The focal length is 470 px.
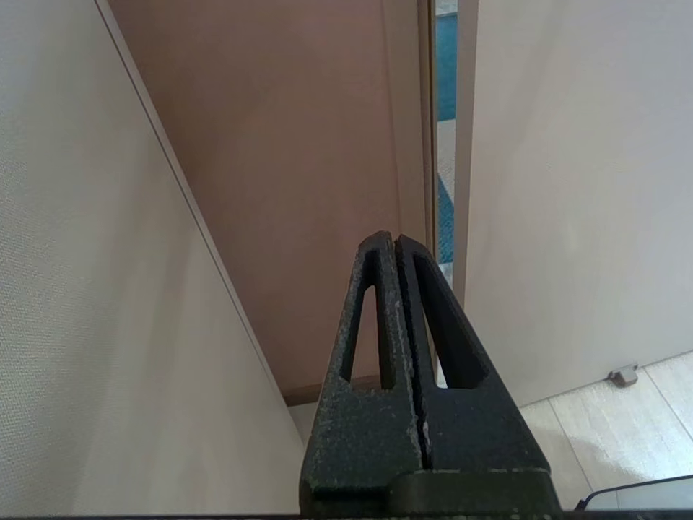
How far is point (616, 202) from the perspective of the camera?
0.56 m

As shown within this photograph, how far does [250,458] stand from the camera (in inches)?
20.50

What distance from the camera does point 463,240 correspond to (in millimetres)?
584

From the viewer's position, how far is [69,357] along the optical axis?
266 mm

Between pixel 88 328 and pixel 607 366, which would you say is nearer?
pixel 88 328

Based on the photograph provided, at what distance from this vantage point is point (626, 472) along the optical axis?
748 mm

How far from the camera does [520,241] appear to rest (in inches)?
22.63

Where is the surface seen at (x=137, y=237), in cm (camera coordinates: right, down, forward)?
(-16.5, -1.8, 37.1)

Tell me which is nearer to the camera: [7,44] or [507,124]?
[7,44]

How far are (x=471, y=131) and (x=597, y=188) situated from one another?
176mm

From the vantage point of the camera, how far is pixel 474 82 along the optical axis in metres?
0.44

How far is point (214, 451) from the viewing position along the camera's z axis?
1.409ft

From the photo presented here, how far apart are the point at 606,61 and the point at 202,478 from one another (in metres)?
0.52

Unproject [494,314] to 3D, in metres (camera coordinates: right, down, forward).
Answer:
(0.210, 0.077, 0.661)

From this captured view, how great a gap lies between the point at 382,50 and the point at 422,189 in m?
0.18

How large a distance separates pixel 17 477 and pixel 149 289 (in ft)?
0.58

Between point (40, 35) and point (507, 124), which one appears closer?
point (40, 35)
